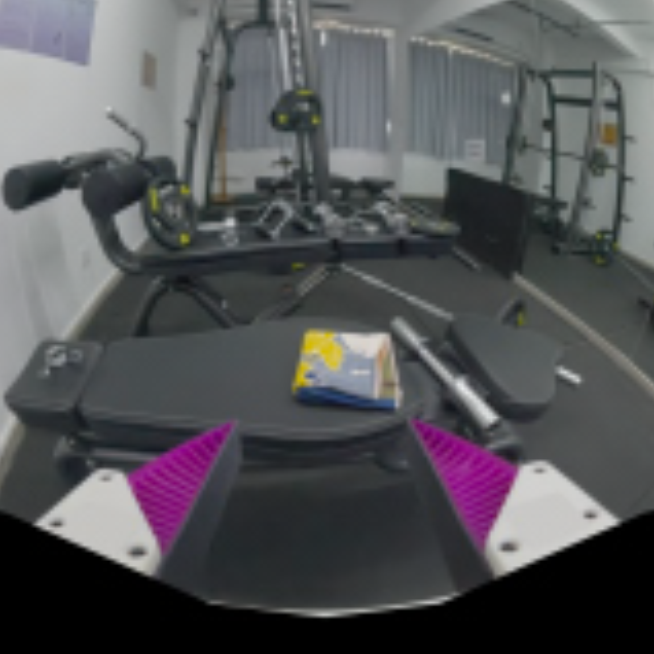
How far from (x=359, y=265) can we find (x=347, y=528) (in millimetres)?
2080

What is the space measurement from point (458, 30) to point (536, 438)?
5.475 meters

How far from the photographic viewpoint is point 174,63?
9.779 ft

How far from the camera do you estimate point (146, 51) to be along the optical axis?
207.7 cm

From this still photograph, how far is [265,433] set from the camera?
0.568m

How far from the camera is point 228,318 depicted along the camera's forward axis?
53.51 inches

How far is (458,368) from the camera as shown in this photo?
31.66 inches

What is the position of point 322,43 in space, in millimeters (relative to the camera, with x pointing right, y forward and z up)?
(-53, 3806, 3861)

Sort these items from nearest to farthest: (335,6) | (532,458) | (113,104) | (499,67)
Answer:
(532,458), (113,104), (335,6), (499,67)

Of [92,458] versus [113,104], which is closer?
[92,458]

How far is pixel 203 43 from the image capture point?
173.0cm

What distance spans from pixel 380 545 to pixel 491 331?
2.191 ft

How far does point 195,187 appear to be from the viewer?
4.004m

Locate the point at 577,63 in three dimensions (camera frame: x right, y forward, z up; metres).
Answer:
(3.890, 3.229, 3.851)

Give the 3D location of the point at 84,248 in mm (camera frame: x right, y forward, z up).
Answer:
(-1414, 1709, 417)

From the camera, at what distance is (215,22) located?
5.599 ft

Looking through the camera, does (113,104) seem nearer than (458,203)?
Yes

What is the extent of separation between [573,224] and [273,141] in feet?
13.002

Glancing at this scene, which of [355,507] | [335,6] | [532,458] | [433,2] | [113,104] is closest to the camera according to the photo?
[355,507]

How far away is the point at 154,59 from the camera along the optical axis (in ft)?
7.648

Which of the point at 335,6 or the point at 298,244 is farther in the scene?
the point at 335,6

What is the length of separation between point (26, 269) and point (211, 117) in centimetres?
331.3

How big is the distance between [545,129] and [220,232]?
17.856 feet
